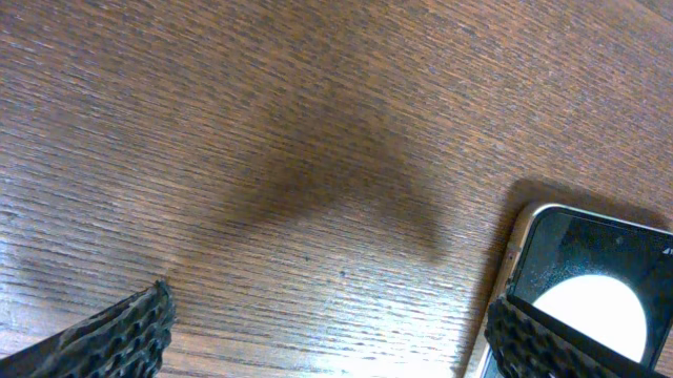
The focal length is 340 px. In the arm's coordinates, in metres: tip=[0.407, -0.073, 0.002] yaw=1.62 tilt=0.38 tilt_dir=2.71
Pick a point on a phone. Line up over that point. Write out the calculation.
Phone: pixel (587, 267)
Going straight down, the gripper lands at: (326, 291)
Error right in the picture ≈ 0.093 m
Error up in the picture ≈ 0.003 m
Picture right, in the arm's axes = (cos(yaw), sin(yaw)) = (cos(1.62), sin(1.62)) = (-0.049, 0.999)
Picture up, in the arm's axes = (-sin(yaw), cos(yaw)) = (-0.999, -0.049)
Move = error right × picture right + error up × picture up = 0.093 × (-0.049, 0.999) + 0.003 × (-0.999, -0.049) = (-0.008, 0.093) m
New position = tip + move = (0.407, -0.073) + (-0.008, 0.093) = (0.399, 0.020) m
Length of the move = √((-0.008)² + 0.093²) = 0.093 m
Lined up before the move (within 0.02 m)? 0.093 ≥ 0.02, so no
